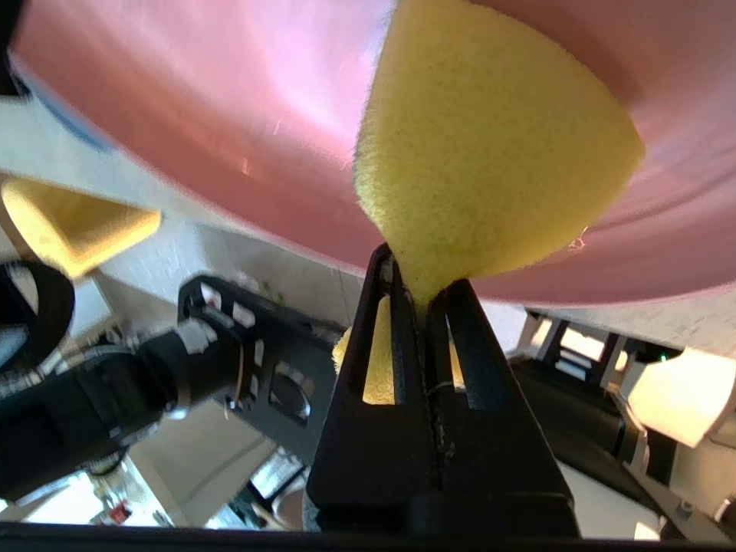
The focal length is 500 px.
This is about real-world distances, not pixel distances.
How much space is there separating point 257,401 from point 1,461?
24.1 cm

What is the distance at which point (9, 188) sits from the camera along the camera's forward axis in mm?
1817

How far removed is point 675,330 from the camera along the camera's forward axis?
0.817 feet

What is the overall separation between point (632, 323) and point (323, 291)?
5.336 feet

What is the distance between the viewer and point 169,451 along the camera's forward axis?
1.567 m

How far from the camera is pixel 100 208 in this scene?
6.549 feet

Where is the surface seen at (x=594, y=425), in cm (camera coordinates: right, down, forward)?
(21.6, 14.2, 47.2)

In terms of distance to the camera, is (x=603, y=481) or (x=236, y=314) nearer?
(x=603, y=481)

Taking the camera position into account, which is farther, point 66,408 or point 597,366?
point 597,366

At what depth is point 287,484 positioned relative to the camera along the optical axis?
6.896 feet

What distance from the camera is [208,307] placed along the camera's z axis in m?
0.548

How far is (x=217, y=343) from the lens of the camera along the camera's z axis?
1.669 feet

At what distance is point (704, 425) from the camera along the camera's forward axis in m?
0.965

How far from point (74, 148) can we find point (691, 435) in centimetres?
116.0

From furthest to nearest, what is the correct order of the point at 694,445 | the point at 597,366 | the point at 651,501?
the point at 694,445 > the point at 597,366 > the point at 651,501

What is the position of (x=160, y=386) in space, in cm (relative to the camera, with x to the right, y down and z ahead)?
(-19.7, 10.4, 46.7)

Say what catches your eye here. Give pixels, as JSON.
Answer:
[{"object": "yellow sponge", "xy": [486, 154]}]

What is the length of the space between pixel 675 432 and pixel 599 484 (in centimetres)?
78.3
